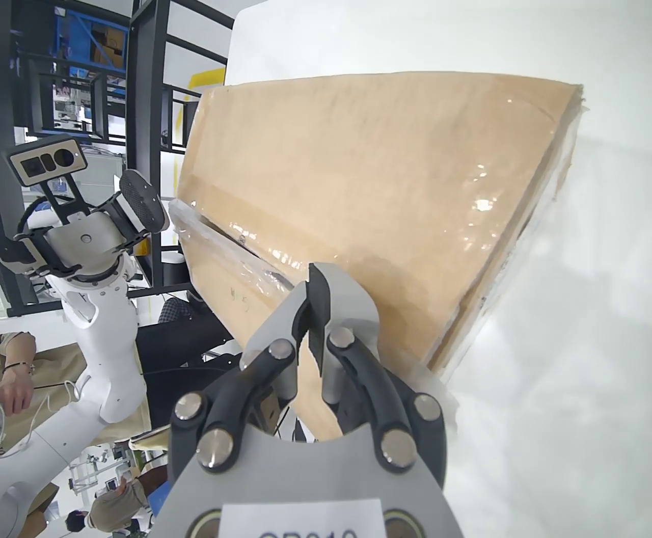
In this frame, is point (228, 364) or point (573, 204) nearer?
point (573, 204)

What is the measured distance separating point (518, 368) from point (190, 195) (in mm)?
363

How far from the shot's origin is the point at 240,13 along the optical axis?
0.47 m

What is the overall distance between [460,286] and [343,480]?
72mm

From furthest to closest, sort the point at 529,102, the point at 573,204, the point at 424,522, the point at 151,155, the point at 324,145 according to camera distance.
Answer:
the point at 151,155
the point at 573,204
the point at 324,145
the point at 529,102
the point at 424,522

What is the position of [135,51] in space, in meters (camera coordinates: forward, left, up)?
(0.688, 0.561, 0.667)

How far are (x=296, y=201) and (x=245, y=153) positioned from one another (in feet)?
0.26

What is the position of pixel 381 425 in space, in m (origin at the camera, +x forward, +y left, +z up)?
(0.058, -0.015, -0.038)

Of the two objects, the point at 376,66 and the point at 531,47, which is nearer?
the point at 531,47

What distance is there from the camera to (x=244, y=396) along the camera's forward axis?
6.6 cm

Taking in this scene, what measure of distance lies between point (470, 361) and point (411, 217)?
22.3cm

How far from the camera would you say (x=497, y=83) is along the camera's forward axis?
0.09 metres

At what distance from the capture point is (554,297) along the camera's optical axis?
0.19m

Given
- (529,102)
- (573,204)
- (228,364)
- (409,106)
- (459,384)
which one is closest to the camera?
(529,102)

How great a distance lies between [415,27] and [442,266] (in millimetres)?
308

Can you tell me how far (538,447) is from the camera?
21.1 cm

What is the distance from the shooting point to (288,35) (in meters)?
0.38

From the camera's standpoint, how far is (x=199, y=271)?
0.29 m

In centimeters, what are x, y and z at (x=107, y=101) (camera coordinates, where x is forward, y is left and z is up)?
(120.6, 111.7, 88.2)

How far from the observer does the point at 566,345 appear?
7.52 inches

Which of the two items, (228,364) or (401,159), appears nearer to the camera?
(401,159)

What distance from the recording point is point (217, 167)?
0.22m

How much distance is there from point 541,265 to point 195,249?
34.0cm
